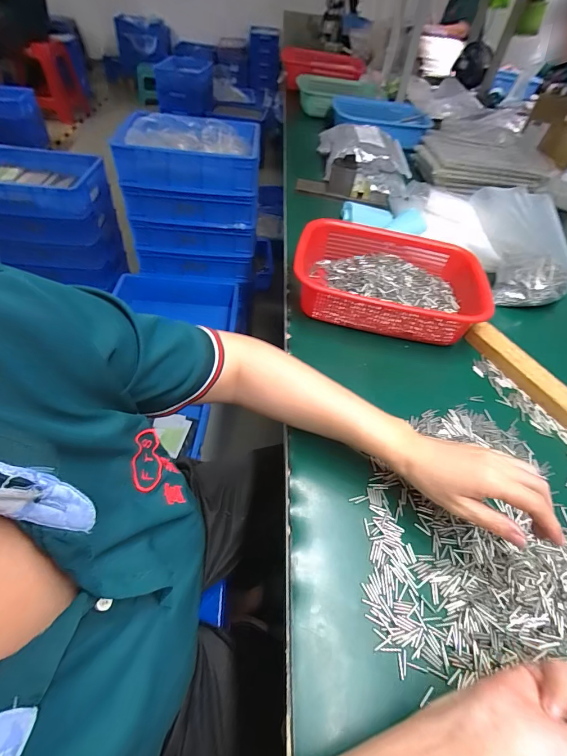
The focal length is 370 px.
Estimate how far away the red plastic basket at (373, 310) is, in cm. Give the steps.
Opposite edges: (292, 263), (494, 305)
True span ≈ 33.0 cm
Span in the image = √((494 - 292)² + (305 - 263)²) = 206 px
Distance = focal length × true span / span in the image = 370 × 33.0 / 206 = 59.3 cm
